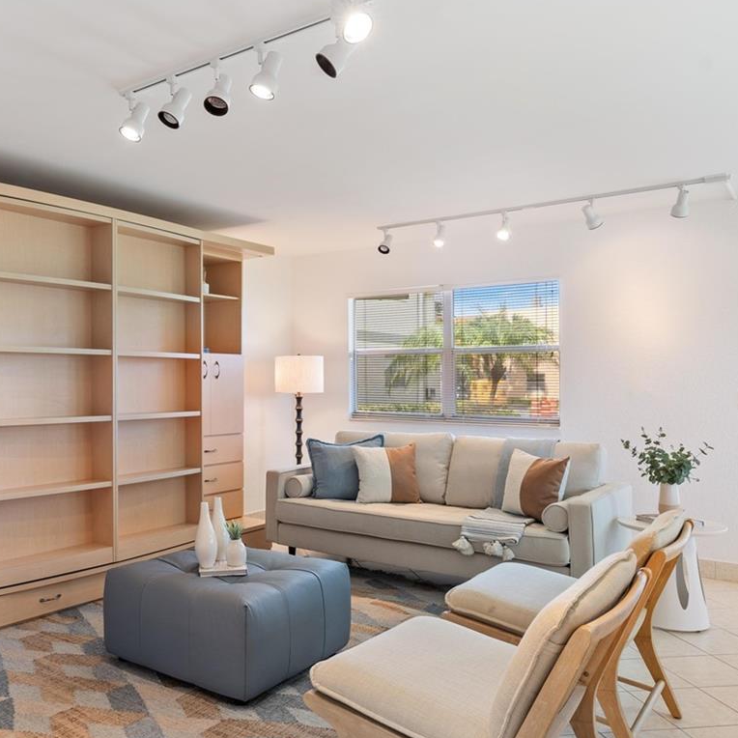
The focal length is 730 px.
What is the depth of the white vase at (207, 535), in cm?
326.6
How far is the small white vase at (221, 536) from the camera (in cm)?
336.3
